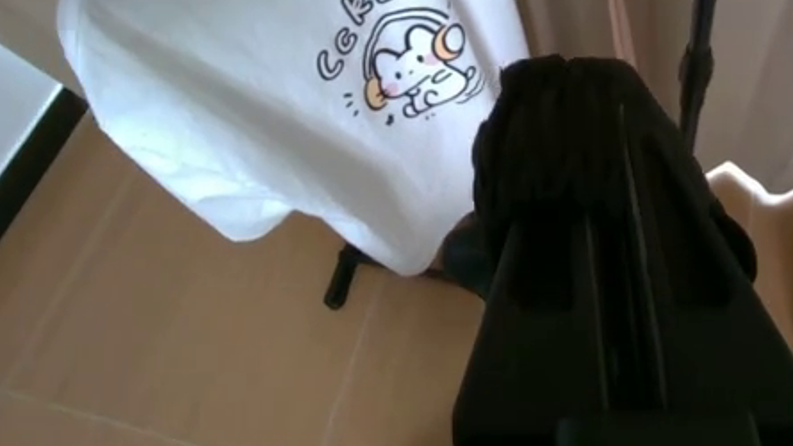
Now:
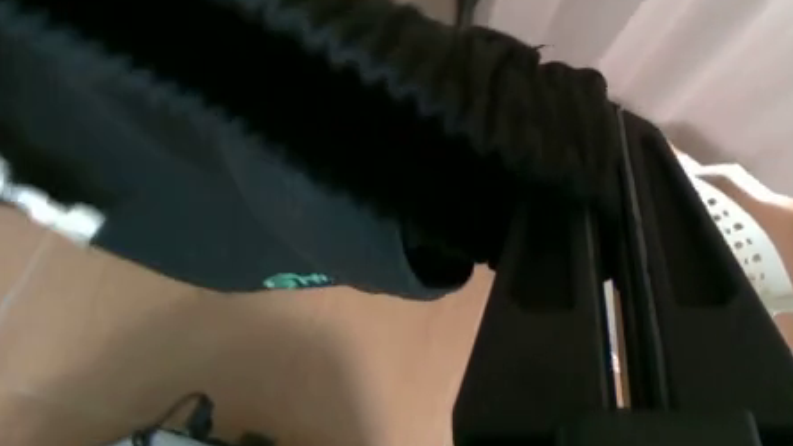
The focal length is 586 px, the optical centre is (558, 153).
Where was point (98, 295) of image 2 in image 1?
[393, 410]
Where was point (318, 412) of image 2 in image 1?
out of view
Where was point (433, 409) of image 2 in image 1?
out of view
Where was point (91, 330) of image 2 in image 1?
[392, 442]
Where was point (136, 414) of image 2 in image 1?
out of view
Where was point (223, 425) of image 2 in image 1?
out of view
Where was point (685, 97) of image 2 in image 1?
out of view
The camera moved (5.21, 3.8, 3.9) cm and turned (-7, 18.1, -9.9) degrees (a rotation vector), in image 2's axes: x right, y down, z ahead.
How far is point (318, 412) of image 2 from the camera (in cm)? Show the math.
Same point in image 1: out of view, so can't triangulate
Depth ~ 110.1 cm
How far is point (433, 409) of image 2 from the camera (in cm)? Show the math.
Same point in image 1: out of view, so can't triangulate
Depth ~ 115.5 cm
